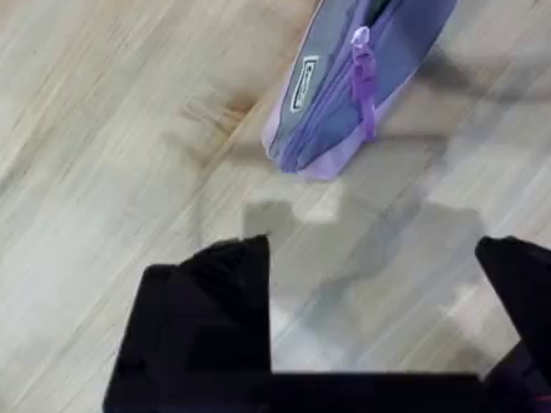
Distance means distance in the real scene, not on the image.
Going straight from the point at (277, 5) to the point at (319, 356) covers 29.3 cm.
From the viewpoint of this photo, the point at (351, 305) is 38.1 cm away.
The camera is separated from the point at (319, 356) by 38.6 cm.
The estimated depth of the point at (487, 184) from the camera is 36.5 cm.
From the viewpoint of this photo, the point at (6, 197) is 40.4 cm away.
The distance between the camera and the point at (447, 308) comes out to 37.4 cm.
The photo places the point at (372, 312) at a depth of 38.0 cm.
